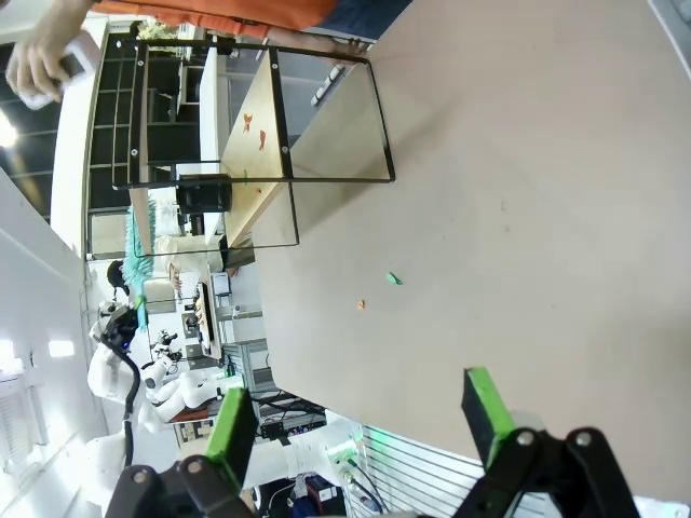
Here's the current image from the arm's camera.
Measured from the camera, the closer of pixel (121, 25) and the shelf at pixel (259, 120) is the shelf at pixel (259, 120).
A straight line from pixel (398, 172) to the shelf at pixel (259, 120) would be 21.1 cm long.
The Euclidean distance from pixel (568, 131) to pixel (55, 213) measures 585.0 cm.
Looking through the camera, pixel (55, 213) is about 427.7 cm away.
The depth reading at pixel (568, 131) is 28.4 cm.
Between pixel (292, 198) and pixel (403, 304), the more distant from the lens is pixel (292, 198).
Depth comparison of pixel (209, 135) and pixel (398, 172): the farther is pixel (209, 135).
